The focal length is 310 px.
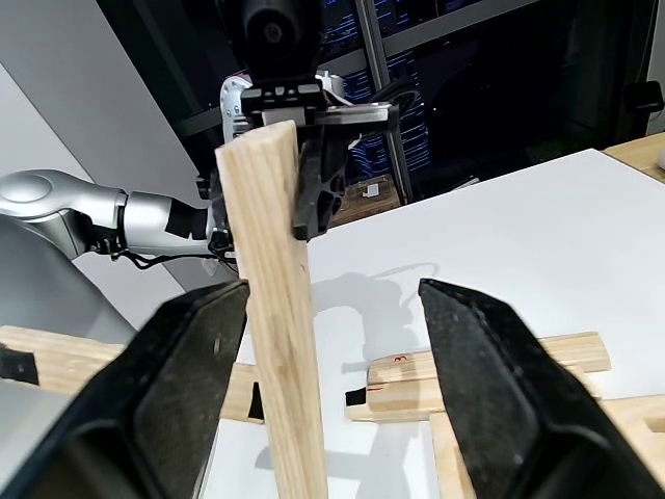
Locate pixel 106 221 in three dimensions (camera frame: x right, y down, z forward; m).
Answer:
(-0.223, -0.045, 0.312)

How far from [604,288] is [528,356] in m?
0.43

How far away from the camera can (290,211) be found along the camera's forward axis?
13.7 centimetres

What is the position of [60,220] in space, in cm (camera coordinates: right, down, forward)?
(-25.4, -4.4, 29.4)

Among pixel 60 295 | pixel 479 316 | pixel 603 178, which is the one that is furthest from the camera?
pixel 603 178

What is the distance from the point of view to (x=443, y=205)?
0.63 metres

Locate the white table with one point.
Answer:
(499, 239)

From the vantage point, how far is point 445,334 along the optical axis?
0.271 ft

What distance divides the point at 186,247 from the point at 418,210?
0.47 meters

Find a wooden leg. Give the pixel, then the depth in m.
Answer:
(267, 303), 0.136 m

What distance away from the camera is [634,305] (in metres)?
0.35

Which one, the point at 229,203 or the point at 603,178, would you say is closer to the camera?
the point at 229,203

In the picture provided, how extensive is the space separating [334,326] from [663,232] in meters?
0.46

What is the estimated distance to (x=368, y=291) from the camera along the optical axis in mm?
513

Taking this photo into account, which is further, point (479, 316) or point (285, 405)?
point (285, 405)

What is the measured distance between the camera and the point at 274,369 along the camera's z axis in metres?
0.14

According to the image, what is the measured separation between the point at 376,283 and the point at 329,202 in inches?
14.37

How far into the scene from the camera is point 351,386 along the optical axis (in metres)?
0.40

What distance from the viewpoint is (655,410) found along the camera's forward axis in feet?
0.83
